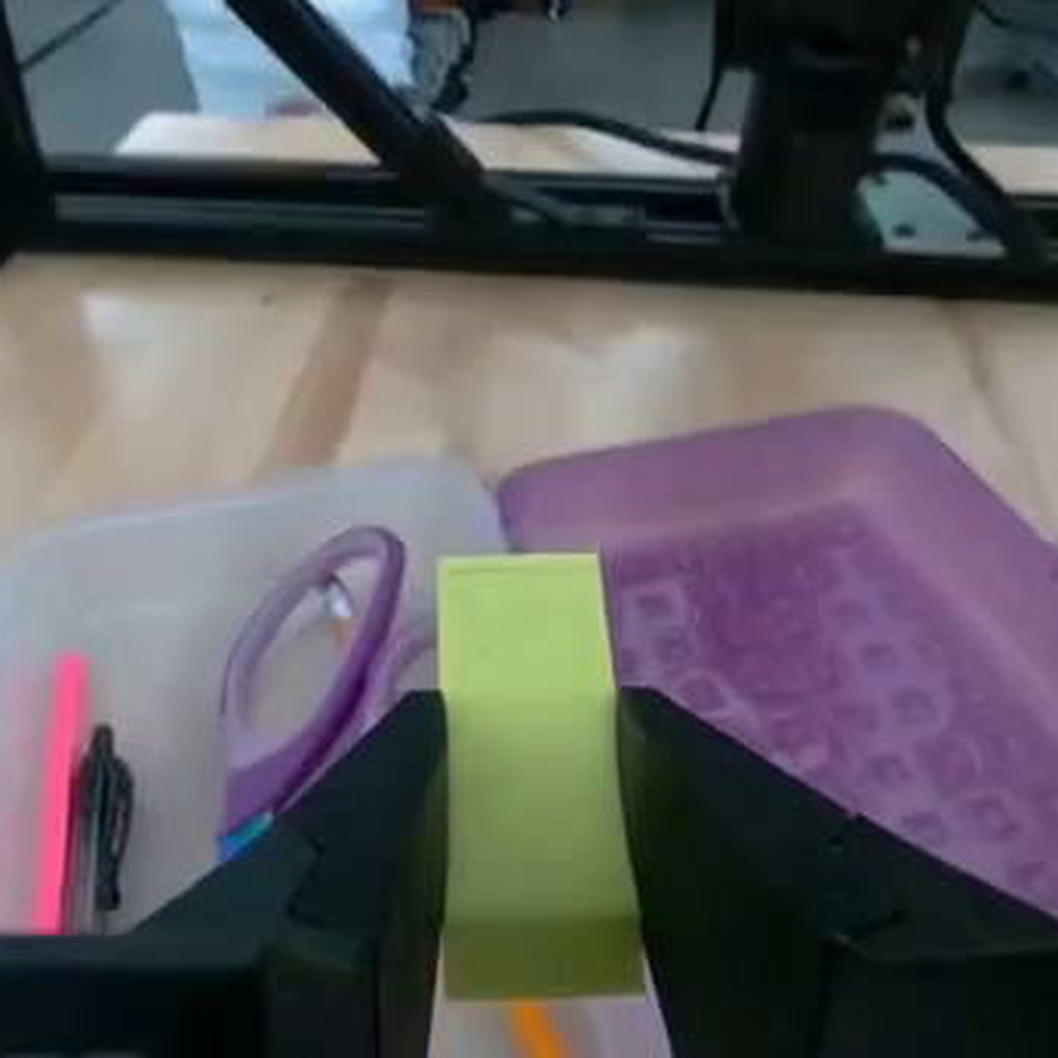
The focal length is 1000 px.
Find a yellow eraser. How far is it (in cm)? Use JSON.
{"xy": [542, 939], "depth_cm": 9.9}
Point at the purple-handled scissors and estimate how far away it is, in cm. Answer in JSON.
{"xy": [278, 764], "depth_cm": 22.7}
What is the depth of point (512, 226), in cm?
42.7
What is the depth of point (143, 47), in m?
3.035
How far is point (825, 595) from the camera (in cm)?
28.3
